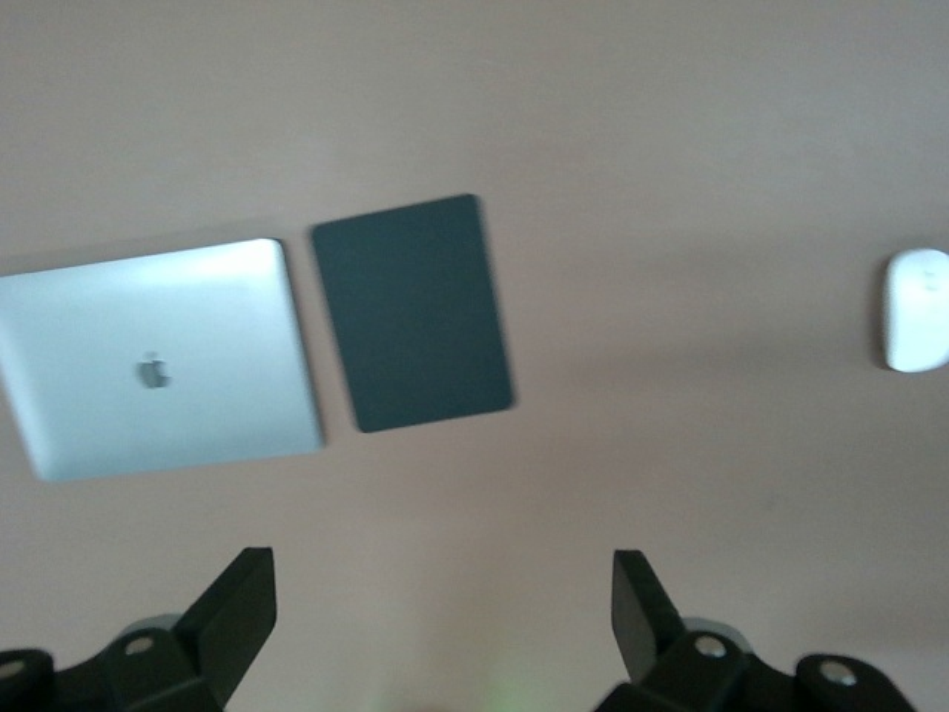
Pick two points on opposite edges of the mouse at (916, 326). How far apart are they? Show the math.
Physical size: about 11.3 cm
Endpoints: (916, 249), (916, 371)
Apparent size = 371 - 249 = 122 px
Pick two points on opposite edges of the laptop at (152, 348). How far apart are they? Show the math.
Physical size: about 21.4 cm
Endpoints: (139, 256), (170, 468)
Apparent size = sqrt((170 - 139)^2 + (468 - 256)^2) = 214 px
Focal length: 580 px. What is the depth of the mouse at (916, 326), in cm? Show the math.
Depth = focal length * physical size / apparent size = 580 * 11.3 / 122 = 53.7 cm
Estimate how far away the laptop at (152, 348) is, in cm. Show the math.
Depth = focal length * physical size / apparent size = 580 * 21.4 / 214 = 58.0 cm
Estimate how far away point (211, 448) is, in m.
0.581
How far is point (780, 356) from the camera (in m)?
0.549
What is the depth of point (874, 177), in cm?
50.9
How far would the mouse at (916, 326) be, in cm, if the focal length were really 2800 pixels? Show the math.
Depth = focal length * physical size / apparent size = 2800 * 11.3 / 122 = 259.3 cm
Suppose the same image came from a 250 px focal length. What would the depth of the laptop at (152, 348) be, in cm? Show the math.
Depth = focal length * physical size / apparent size = 250 * 21.4 / 214 = 25.0 cm
